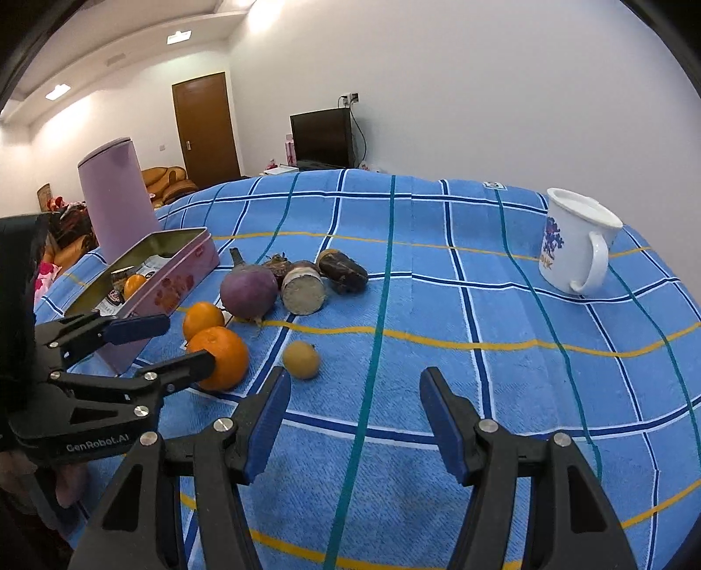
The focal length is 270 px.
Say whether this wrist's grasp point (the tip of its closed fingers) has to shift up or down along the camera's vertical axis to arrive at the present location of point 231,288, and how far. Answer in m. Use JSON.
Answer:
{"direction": "up", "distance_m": 0.048}

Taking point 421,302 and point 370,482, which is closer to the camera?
point 370,482

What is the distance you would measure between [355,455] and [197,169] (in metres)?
4.574

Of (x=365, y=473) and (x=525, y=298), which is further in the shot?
(x=525, y=298)

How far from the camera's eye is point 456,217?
1.050ft

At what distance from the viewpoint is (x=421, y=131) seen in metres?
1.221

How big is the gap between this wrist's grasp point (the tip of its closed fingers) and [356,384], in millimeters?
41

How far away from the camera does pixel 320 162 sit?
6.105 ft

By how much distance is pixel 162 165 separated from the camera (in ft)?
9.510

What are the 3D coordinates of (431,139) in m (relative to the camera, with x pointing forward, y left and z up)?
(1.203, -0.411, 0.868)

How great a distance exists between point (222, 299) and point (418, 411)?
178 millimetres

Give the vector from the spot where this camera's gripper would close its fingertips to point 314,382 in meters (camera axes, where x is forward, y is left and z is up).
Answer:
(0.043, 0.028, -0.017)

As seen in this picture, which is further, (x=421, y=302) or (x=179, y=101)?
(x=179, y=101)

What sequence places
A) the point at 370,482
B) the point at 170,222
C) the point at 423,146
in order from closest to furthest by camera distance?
1. the point at 370,482
2. the point at 170,222
3. the point at 423,146

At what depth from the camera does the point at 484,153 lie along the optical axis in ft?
3.343

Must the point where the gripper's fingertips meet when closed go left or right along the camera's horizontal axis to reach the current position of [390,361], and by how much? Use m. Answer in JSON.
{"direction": "right", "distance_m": 0.024}

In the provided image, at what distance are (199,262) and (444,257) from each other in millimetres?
282

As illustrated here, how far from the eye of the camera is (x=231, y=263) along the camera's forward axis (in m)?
0.309

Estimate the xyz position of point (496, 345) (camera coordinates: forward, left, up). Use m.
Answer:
(0.183, -0.108, -0.033)

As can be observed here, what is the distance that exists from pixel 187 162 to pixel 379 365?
451.6 centimetres

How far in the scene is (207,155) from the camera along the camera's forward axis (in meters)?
3.314

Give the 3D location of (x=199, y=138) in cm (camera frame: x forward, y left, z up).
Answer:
(307.5, 238.6, 251.9)

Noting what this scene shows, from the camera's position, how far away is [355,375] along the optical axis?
0.173 meters

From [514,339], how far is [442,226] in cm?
19.1

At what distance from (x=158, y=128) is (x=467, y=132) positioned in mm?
4156

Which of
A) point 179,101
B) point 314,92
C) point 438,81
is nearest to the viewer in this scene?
point 438,81

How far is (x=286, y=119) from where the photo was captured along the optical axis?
2165 mm
